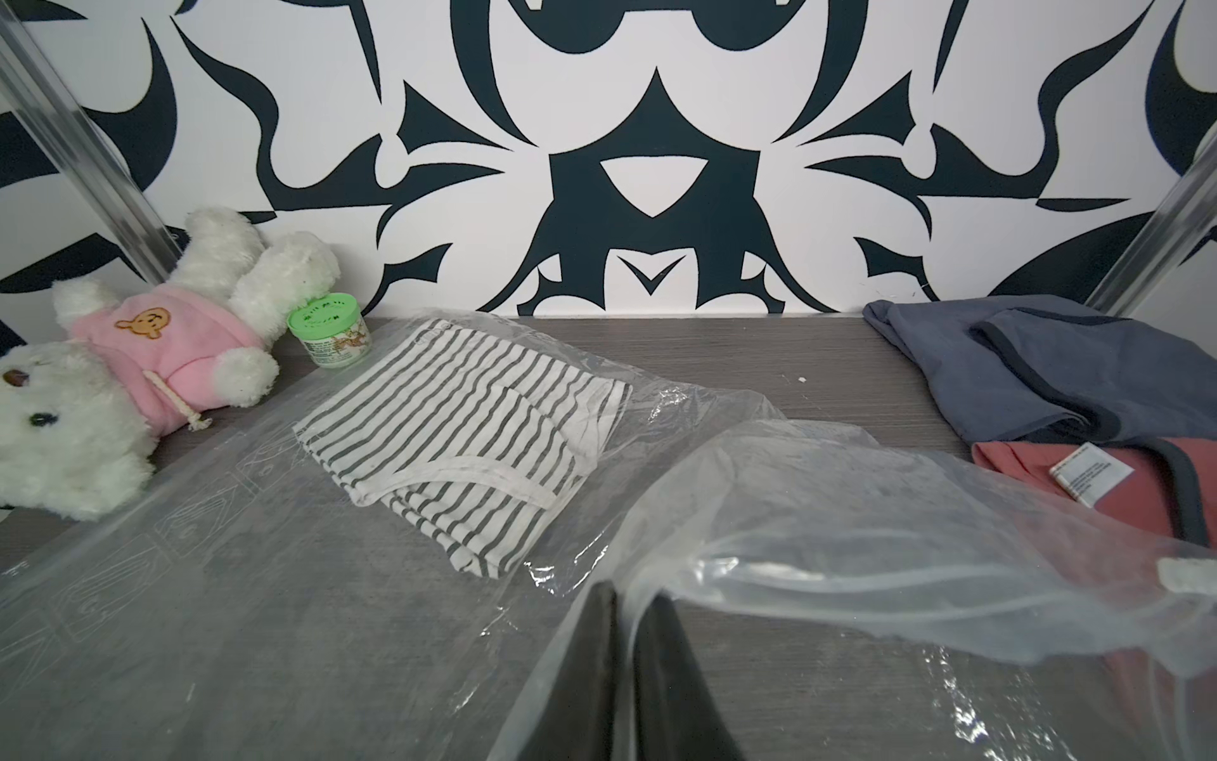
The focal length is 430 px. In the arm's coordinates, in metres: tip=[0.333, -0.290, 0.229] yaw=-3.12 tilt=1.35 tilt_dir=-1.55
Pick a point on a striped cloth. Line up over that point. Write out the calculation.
Striped cloth: at (466, 434)
Going straight down, the gripper lands at: (617, 609)
Gap right in the image ≈ -0.137 m
Gap up in the image ≈ 0.230 m
Image right, in the arm's axes = (cos(yaw), sin(yaw)) = (cos(-3.12), sin(-3.12)) = (-1.000, -0.022)
Image up, in the arm's axes = (-sin(yaw), cos(yaw)) = (0.022, -1.000)
Move = gap right × image right + gap up × image up = -0.137 × (-1.000, -0.022) + 0.230 × (0.022, -1.000) = (0.142, -0.227) m
Goal = tip + move = (0.333, -0.290) + (0.142, -0.227) = (0.475, -0.517) m
Length of the move = √(0.142² + (-0.227)²) = 0.268 m
Lined up before moving (within 0.02 m)? 0.268 ≥ 0.02, so no
